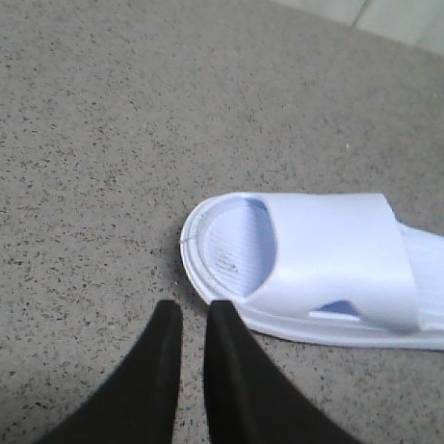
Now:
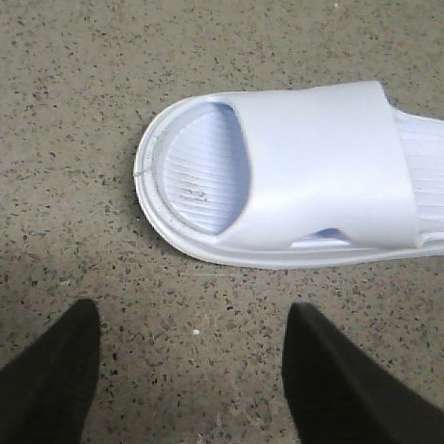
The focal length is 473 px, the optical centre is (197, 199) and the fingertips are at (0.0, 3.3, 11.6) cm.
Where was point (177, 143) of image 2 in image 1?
[216, 224]
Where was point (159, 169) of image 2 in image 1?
[201, 240]
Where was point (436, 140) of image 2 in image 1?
[437, 252]
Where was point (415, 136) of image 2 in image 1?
[417, 247]
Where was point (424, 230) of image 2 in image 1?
[427, 319]
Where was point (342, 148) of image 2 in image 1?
[353, 237]
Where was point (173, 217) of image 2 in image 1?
[211, 276]
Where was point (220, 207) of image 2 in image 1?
[247, 279]
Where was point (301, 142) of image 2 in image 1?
[319, 229]
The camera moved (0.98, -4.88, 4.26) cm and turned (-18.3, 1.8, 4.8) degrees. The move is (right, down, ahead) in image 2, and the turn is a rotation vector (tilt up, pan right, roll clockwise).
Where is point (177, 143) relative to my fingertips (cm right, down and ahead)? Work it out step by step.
Match in image 1: (216, 224)
Lens distortion: small
With the camera's turn undone = (216, 224) rotated by (18.3, -1.8, -4.8) degrees = (197, 69)
Parallax in y = 69 - 143 = -74 px
Pixels from centre = 69 - 199 = -130 px
Depth = (focal length * move down - pixels from centre * move ahead) / parallax = (473 * (-4.88) - (-130) * 4.26) / (-74) = (-2308.24 - (-553.8)) / (-74) = -1754.44 / (-74) = 23.7 cm
Right of the camera = (x - centre x) * depth / focal length = (177 - 197) * 23.7 / 473 = -1.0 cm
Down from the camera = (y - centre y) * depth / focal length = (143 - 199) * 23.7 / 473 = -2.8 cm
From the fingertips = (right, down, depth) - fingertips = (-1.0, -2.8, 23.7) - (0.0, 3.3, 11.6) = (-1.0, -6.1, 12.1) cm
Between the fingers? no
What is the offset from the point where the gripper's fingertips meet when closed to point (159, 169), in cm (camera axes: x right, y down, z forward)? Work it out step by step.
Match in image 1: (201, 240)
Lens distortion: small
With the camera's turn undone = (201, 240) rotated by (18.3, -1.8, -4.8) degrees = (183, 87)
Parallax in y = 87 - 169 = -82 px
Pixels from centre = 87 - 199 = -112 px
Depth = (focal length * move down - pixels from centre * move ahead) / parallax = (473 * (-4.88) - (-112) * 4.26) / (-82) = (-2308.24 - (-477.12)) / (-82) = -1831.12 / (-82) = 22.3 cm
Right of the camera = (x - centre x) * depth / focal length = (159 - 197) * 22.3 / 473 = -1.8 cm
Down from the camera = (y - centre y) * depth / focal length = (169 - 199) * 22.3 / 473 = -1.4 cm
From the fingertips = (right, down, depth) - fingertips = (-1.8, -1.4, 22.3) - (0.0, 3.3, 11.6) = (-1.8, -4.7, 10.7) cm
Between the fingers? no
